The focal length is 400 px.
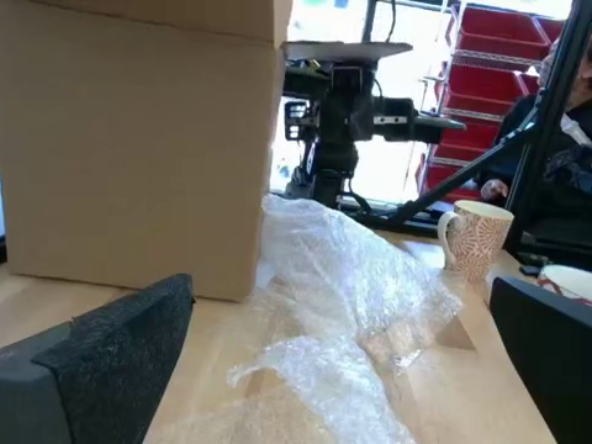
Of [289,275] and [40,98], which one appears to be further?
[289,275]

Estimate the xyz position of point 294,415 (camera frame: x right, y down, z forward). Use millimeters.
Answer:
(-1, 141, 290)

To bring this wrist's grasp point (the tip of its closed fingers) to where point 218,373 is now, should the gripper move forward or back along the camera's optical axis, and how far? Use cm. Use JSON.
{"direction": "forward", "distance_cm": 21.5}

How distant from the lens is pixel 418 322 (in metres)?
0.418

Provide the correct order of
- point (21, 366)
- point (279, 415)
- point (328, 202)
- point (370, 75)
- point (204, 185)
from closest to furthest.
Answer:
point (21, 366), point (279, 415), point (204, 185), point (370, 75), point (328, 202)

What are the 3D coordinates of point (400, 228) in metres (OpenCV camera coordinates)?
(0.217, 0.014, 0.823)

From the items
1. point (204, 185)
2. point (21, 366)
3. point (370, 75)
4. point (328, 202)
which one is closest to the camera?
point (21, 366)

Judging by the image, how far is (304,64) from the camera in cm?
56.3

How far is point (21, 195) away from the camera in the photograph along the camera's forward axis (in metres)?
0.387

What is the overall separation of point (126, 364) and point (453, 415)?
0.309 m

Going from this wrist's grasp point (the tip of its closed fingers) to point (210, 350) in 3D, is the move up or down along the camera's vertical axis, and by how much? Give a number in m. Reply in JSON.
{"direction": "down", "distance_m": 0.092}

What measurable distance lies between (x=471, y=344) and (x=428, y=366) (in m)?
0.070

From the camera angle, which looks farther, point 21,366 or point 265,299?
point 265,299

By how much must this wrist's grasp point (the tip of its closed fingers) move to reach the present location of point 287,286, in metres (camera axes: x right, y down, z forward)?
(-0.022, 0.054, 0.349)

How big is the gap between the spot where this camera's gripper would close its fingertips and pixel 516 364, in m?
0.045

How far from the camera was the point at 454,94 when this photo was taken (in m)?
3.357

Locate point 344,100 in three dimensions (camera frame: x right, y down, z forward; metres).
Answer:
(0.069, -0.172, 0.564)

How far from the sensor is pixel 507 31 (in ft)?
10.497

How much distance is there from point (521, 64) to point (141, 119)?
3.738m

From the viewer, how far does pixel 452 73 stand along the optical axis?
10.824 feet

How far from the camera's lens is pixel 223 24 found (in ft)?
1.092

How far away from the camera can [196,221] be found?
1.296 feet

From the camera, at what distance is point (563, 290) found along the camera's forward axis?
36.6 cm

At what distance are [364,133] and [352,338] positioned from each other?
0.309 m

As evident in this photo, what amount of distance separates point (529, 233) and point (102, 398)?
1.030 metres

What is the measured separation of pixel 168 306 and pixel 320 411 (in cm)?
24.1

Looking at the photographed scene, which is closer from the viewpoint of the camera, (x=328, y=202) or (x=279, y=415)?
(x=279, y=415)
